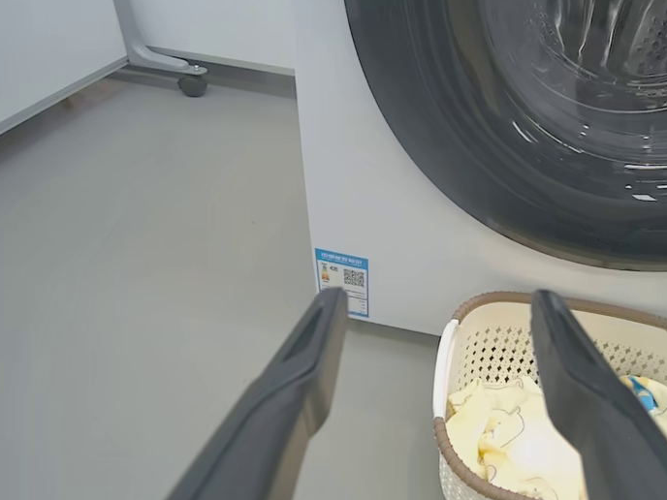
the spot at pixel (511, 379) vs the spot at pixel (38, 143) nearer camera = the spot at pixel (511, 379)
camera-to-spot at pixel (178, 2) distance = 1090 mm
the spot at pixel (218, 388) z-depth = 598 mm
Euclidean the spot at pixel (178, 38)–the spot at pixel (116, 473) = 946 mm
the spot at pixel (178, 38) z-depth = 1152 mm
depth of the spot at pixel (116, 473) = 534 mm
point-to-point distance the spot at pixel (218, 388)–the spot at pixel (178, 2) = 872 mm
measured depth of the spot at pixel (59, 258) = 795 mm
